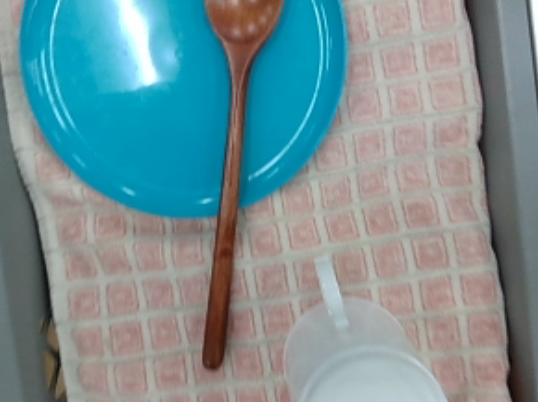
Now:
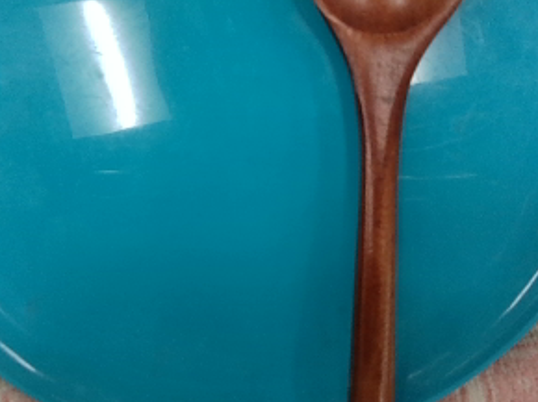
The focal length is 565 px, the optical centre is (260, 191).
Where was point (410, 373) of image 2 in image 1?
[248, 187]
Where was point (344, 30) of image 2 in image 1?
[225, 42]
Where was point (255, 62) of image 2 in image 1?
[191, 52]
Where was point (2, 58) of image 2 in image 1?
[85, 44]
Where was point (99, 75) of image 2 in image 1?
[125, 54]
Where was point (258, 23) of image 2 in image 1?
[193, 35]
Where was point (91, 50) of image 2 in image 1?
[122, 43]
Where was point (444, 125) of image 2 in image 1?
[269, 84]
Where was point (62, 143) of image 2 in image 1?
[108, 82]
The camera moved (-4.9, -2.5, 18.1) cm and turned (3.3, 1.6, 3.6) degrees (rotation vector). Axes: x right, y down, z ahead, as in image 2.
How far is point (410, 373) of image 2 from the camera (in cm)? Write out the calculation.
Match in image 1: (248, 187)
Lens distortion: small
With the camera's turn undone = (248, 187) rotated by (-3.3, -1.6, -3.6) degrees = (233, 221)
Disparity in x = 233 - 410 = -177 px
Pixels from centre = 233 - 260 = -27 px
Depth = (focal length × move right - pixels from centre × move ahead) / disparity = (565 × (-4.9) - (-27) × 18.1) / (-177) = (-2768.5 - (-488.7)) / (-177) = -2279.8 / (-177) = 12.9 cm
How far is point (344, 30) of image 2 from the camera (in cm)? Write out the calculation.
Match in image 1: (225, 42)
Lens distortion: small
With the camera's turn undone = (225, 42) rotated by (-3.3, -1.6, -3.6) degrees = (202, 79)
Disparity in x = 202 - 344 = -142 px
Pixels from centre = 202 - 260 = -58 px
Depth = (focal length × move right - pixels from centre × move ahead) / disparity = (565 × (-4.9) - (-58) × 18.1) / (-142) = (-2768.5 - (-1049.8)) / (-142) = -1718.7 / (-142) = 12.1 cm
